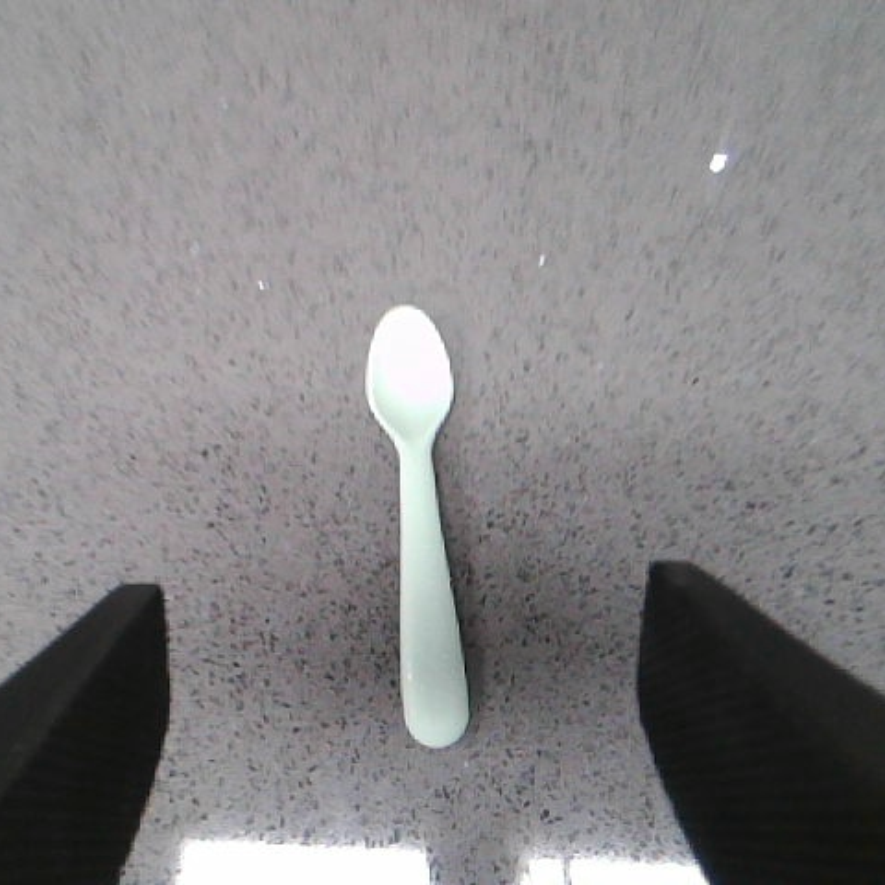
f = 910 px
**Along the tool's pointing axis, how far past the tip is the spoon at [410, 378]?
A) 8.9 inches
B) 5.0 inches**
A

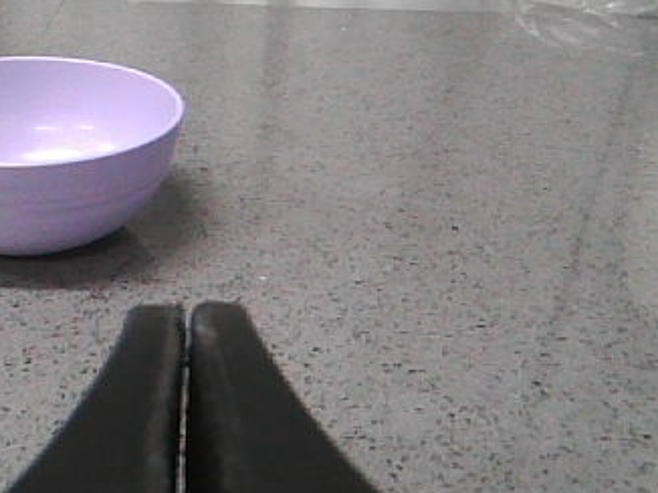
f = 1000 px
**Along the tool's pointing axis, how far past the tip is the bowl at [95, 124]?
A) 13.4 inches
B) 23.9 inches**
A

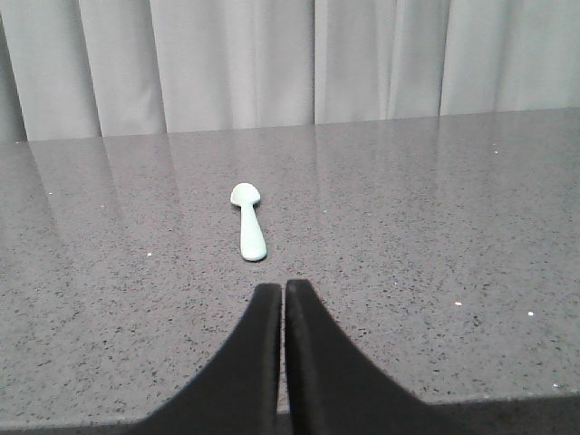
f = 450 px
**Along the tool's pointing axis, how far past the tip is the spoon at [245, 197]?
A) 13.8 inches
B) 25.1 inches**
A

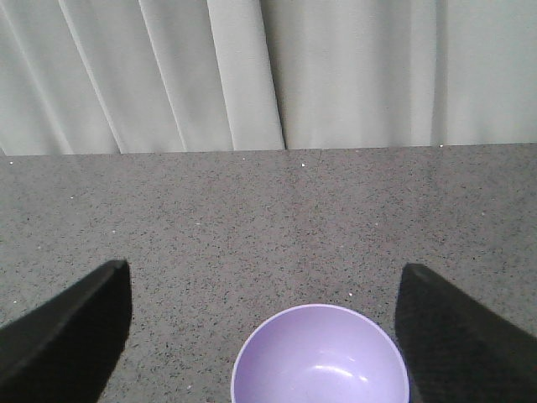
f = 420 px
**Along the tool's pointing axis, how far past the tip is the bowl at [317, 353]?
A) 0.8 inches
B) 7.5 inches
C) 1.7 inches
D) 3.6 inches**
B

